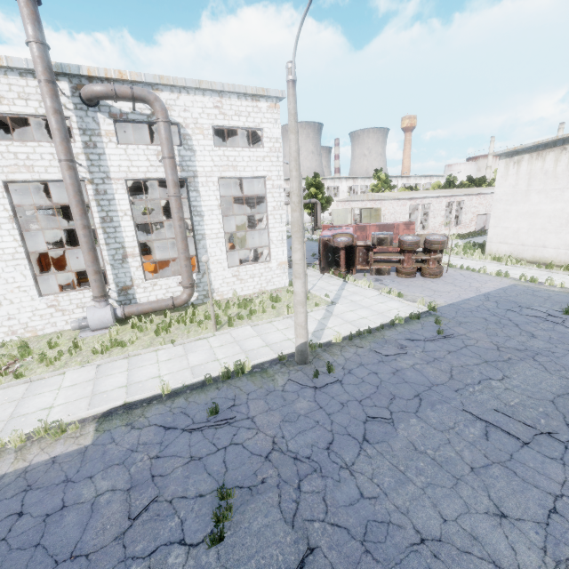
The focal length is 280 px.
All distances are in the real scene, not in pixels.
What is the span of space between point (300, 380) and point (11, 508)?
694 cm

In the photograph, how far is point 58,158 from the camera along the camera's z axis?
11547 mm

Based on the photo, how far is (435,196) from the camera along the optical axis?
3331 centimetres

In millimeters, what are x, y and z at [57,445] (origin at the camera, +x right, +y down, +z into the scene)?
(-5633, 4001, 7055)

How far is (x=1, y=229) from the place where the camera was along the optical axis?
12109mm

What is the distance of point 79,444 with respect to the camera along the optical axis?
7.04 m

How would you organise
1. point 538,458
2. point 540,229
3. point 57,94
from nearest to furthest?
point 538,458, point 57,94, point 540,229

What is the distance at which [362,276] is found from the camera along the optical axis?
20.5 metres

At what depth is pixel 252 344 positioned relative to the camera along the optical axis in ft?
37.8

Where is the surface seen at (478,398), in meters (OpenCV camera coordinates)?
(5.36, 3.15, 7.85)

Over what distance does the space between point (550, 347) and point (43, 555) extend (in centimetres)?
1479

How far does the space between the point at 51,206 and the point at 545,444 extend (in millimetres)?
69705

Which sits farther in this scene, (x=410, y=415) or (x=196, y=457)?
(x=410, y=415)

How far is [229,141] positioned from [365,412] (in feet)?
76.8

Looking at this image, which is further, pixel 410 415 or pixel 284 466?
pixel 410 415

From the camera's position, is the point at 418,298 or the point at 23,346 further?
the point at 418,298

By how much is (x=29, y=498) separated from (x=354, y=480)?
21.7 feet

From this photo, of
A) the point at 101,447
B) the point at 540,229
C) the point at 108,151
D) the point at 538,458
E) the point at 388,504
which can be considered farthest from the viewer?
the point at 540,229

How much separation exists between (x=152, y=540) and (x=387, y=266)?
18659 millimetres

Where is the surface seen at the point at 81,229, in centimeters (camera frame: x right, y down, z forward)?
(-880, -237, 1232)

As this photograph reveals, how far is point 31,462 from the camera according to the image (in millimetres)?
6617

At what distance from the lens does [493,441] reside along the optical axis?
21.3 ft

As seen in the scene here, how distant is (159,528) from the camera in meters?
5.11
